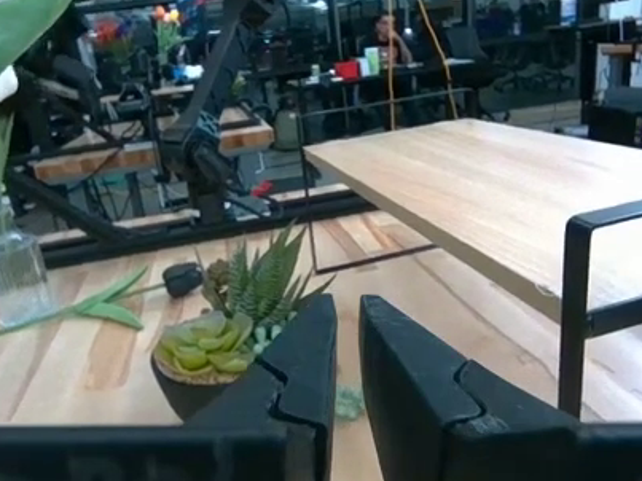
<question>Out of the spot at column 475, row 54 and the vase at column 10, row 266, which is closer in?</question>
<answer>The vase at column 10, row 266 is the nearer one.</answer>
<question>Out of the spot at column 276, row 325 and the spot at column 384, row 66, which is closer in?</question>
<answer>The spot at column 276, row 325 is the nearer one.</answer>
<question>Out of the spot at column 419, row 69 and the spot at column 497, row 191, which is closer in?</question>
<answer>The spot at column 497, row 191 is the nearer one.</answer>
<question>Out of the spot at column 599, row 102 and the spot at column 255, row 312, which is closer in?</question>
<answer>The spot at column 255, row 312 is the nearer one.</answer>
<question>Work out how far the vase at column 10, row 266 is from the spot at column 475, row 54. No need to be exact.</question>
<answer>My estimate is 12 ft.</answer>
